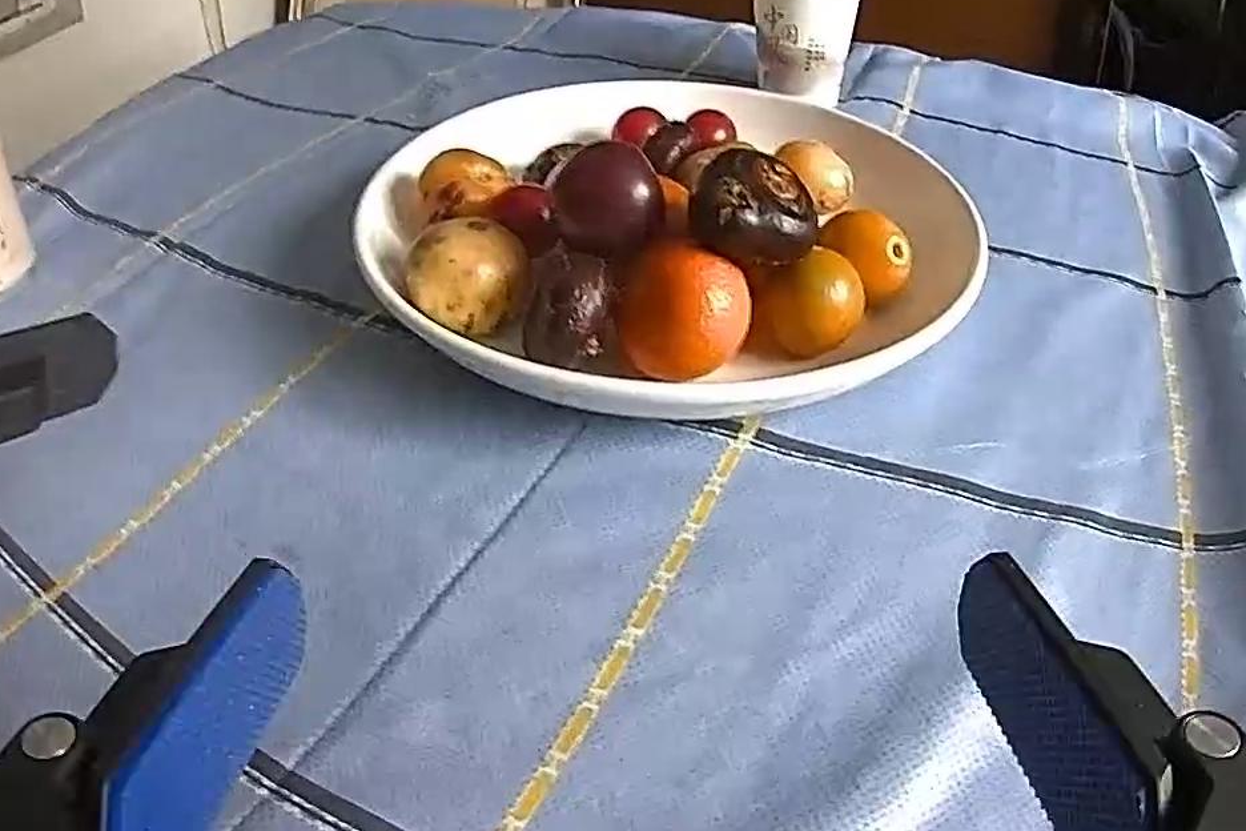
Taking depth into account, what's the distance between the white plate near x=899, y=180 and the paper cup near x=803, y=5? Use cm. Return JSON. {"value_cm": 15.9}
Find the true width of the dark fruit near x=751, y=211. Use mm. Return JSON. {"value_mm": 41}
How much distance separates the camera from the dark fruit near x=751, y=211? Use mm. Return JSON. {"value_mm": 248}
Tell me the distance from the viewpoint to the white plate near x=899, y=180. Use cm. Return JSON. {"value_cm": 36.4}
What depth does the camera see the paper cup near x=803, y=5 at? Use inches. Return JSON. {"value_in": 18.0}
